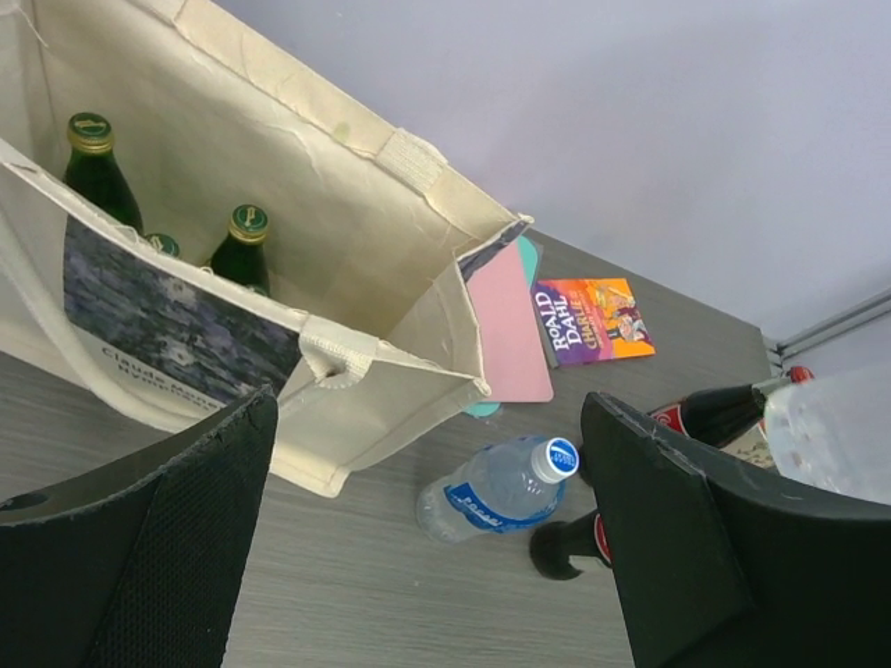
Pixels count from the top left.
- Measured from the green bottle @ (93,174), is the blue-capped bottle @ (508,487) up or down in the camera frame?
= down
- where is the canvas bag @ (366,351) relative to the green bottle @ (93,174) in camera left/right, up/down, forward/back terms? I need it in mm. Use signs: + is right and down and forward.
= 226, 130, -129
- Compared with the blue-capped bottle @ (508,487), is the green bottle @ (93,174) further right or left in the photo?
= left
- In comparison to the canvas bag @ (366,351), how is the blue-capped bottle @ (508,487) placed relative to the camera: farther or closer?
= farther
